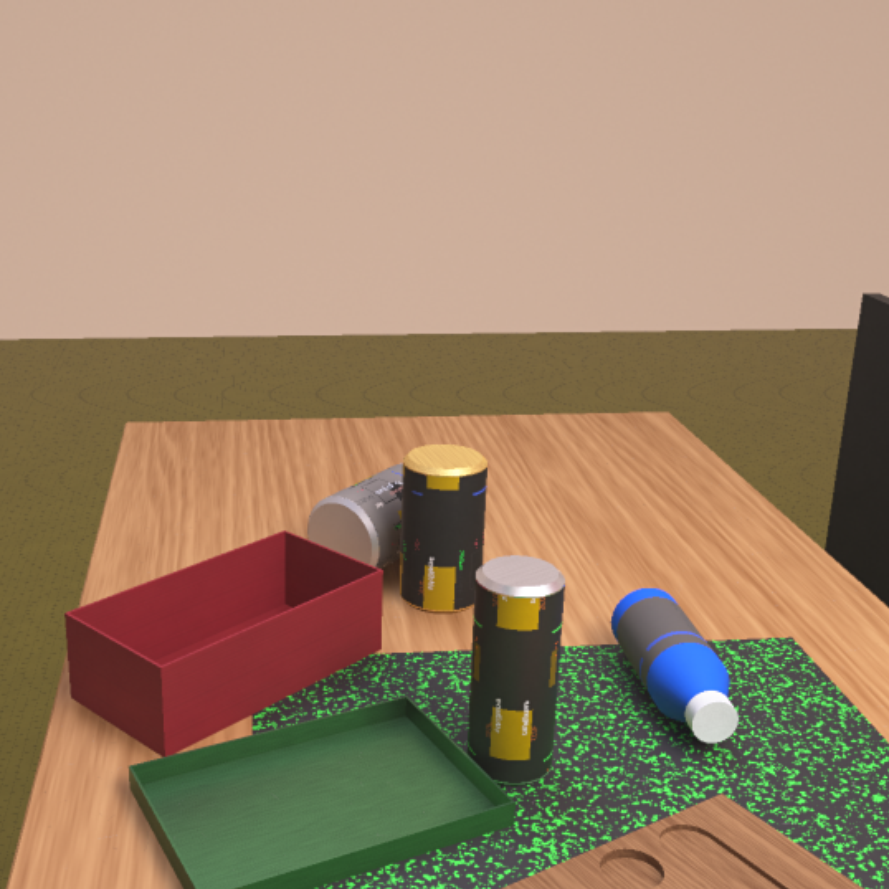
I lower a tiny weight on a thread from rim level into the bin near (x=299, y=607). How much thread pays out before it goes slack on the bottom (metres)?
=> 0.063 m
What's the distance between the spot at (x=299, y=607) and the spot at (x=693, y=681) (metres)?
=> 0.263 m
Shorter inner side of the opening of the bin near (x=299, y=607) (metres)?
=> 0.101 m
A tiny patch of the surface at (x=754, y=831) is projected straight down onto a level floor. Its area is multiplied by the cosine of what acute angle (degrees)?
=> 0°
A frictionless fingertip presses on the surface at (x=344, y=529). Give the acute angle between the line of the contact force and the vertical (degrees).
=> 90°
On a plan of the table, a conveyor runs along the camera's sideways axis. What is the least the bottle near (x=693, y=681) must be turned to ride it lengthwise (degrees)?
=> 81°
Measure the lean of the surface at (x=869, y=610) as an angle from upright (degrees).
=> 90°
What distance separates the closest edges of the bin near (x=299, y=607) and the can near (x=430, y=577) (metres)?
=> 0.065 m
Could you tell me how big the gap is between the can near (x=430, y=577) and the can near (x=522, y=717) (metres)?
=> 0.179 m
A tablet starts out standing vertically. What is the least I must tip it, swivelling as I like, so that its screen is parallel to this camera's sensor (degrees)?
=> 19°
